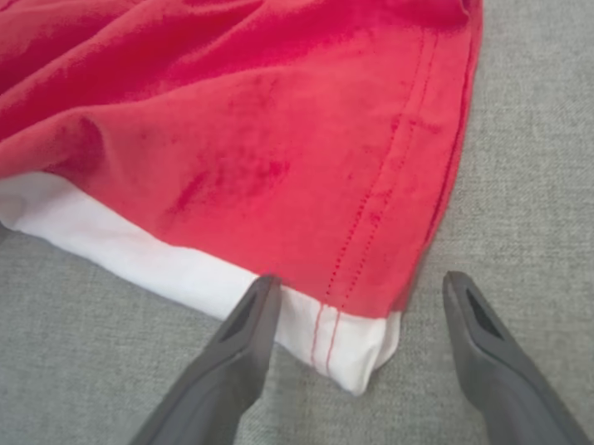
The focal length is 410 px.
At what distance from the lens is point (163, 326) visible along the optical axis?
5.29 inches

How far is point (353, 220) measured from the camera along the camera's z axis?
123 millimetres

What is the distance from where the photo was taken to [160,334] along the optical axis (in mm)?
133

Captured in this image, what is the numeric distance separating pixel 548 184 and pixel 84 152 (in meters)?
0.16

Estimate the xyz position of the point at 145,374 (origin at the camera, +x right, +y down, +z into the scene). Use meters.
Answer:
(-0.045, 0.046, 0.127)

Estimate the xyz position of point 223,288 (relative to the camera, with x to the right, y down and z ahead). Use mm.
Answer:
(-22, 21, 130)

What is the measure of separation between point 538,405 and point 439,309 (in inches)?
1.66

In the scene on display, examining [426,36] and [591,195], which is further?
[426,36]

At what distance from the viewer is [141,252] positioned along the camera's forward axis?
151 millimetres

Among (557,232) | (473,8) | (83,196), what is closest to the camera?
(557,232)

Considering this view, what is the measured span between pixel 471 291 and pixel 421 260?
23 millimetres

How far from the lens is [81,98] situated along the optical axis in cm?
19.3

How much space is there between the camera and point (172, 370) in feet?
0.41

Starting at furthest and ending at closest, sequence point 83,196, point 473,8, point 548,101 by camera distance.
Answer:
point 83,196 → point 473,8 → point 548,101

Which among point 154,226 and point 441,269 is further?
point 154,226

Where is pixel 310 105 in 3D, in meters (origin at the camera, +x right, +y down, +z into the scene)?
(0.005, -0.040, 0.146)

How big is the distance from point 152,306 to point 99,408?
34 millimetres

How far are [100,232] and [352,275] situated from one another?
9.9cm

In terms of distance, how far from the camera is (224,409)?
78 mm

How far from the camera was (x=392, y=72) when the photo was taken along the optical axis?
0.15m

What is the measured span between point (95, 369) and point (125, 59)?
0.12 m

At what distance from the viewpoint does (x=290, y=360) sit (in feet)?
0.36
